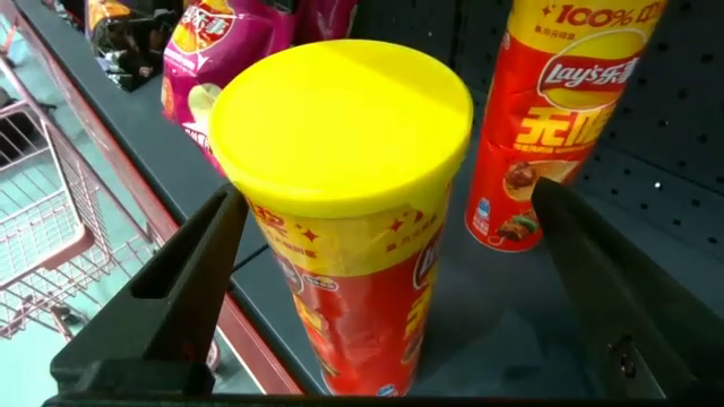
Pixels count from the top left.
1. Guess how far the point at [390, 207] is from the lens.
The camera is 3in from the point at [390, 207].
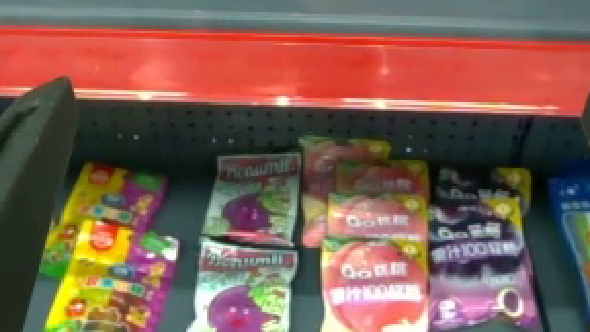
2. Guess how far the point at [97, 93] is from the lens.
The camera is 15in from the point at [97, 93].
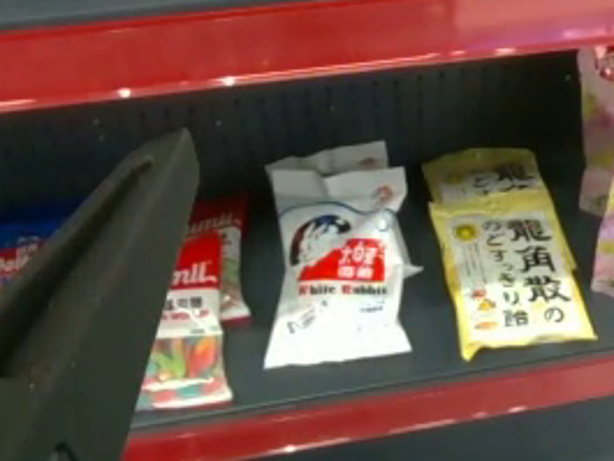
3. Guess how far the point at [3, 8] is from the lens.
The camera is 17in from the point at [3, 8].
